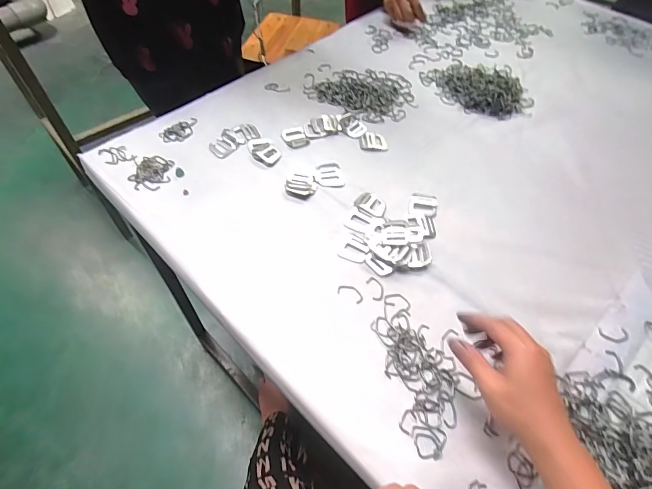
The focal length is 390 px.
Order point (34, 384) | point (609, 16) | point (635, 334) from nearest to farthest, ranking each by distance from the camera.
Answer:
point (635, 334), point (609, 16), point (34, 384)

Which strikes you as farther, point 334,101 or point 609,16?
point 609,16

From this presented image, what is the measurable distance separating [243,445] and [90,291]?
0.795 metres

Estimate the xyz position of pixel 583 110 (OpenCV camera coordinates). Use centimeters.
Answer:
(49.6, -25.8, 75.1)

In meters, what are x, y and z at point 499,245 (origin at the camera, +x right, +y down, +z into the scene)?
(0.249, 0.002, 0.559)

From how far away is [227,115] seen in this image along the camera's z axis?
71.7 centimetres

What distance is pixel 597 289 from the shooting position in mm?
513

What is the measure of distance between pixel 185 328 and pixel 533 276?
1.107 meters

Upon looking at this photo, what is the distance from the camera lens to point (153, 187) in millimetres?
609

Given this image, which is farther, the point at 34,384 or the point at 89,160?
the point at 34,384

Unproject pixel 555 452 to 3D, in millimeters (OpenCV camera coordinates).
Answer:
(176, 160, 300)

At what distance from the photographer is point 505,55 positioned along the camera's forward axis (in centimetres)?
87.7

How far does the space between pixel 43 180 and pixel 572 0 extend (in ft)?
6.723

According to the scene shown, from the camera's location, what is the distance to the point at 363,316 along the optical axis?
483mm

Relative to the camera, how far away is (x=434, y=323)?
18.74 inches

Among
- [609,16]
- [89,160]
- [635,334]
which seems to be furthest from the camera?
[609,16]

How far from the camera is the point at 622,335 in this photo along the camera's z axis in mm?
475

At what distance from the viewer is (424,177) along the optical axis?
2.059 feet

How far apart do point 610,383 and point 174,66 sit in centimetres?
98.0

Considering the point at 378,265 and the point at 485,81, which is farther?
the point at 485,81

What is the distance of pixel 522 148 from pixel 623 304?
0.309 m

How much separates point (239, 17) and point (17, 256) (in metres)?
1.271

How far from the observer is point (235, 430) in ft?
3.735
